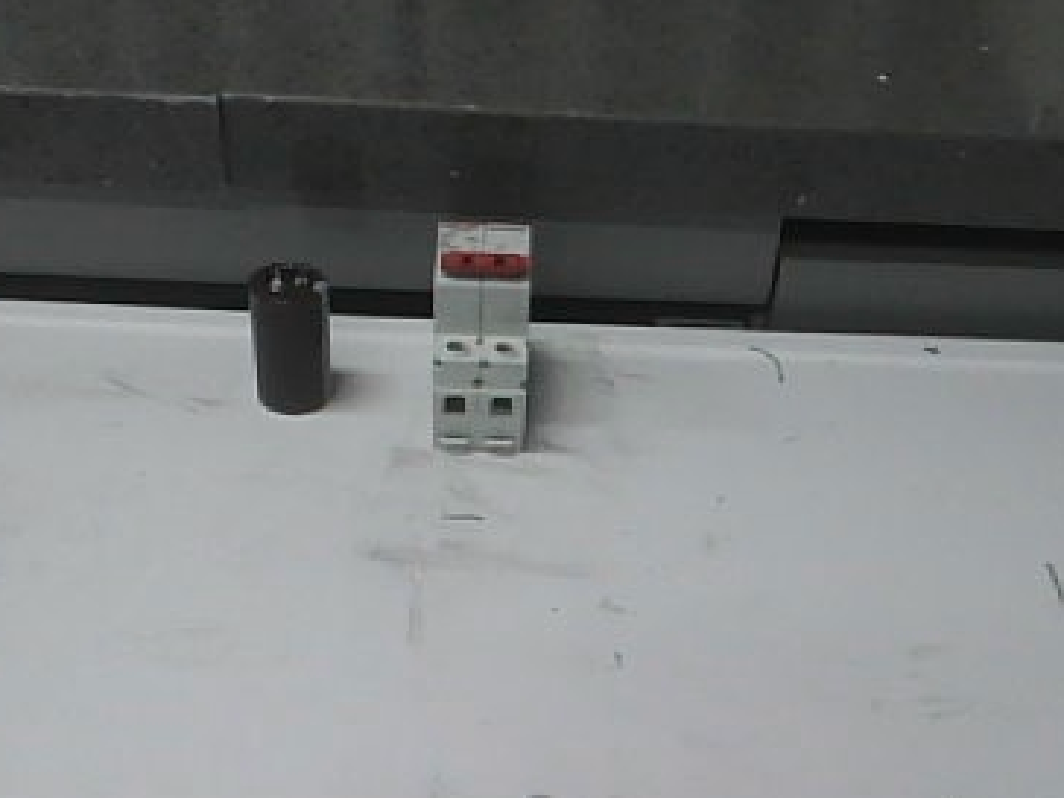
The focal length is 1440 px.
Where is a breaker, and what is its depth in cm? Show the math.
Location: (483, 261)
Endpoints: (482, 223), (482, 448)
Size in pixels = 448 - 223 = 225 px
Actual size ≈ 8.4 cm
Distance from the camera = focal length · actual size / size in pixels = 1440 · 8.4 / 225 = 53.8 cm
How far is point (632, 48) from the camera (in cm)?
60.4
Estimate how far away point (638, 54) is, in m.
0.601
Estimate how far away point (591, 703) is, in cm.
45.4
